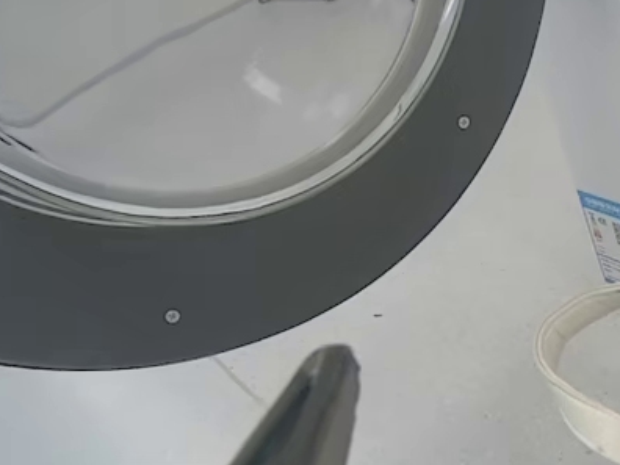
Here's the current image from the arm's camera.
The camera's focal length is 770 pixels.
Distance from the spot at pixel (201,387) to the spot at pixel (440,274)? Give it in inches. 12.1
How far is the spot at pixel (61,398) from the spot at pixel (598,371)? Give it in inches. 27.7
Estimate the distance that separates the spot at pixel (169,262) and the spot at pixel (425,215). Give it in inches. 6.0
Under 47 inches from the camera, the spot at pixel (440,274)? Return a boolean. true
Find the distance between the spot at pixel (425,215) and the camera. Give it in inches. 19.3
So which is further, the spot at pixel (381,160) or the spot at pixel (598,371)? spot at pixel (598,371)
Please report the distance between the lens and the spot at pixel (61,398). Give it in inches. 42.5
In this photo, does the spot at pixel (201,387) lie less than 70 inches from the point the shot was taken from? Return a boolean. true
